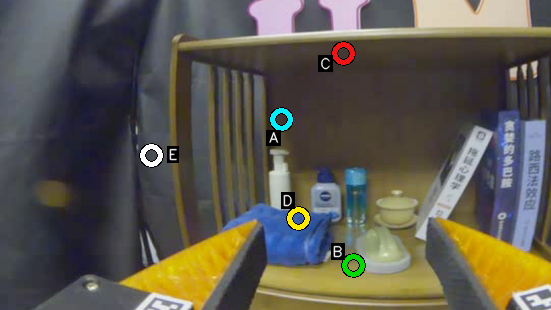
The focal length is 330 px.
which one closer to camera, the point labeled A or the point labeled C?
The point labeled C.
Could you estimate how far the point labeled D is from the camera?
584 millimetres.
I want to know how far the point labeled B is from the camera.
504 millimetres.
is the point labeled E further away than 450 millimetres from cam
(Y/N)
Y.
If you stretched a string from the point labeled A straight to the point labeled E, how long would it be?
359 millimetres.
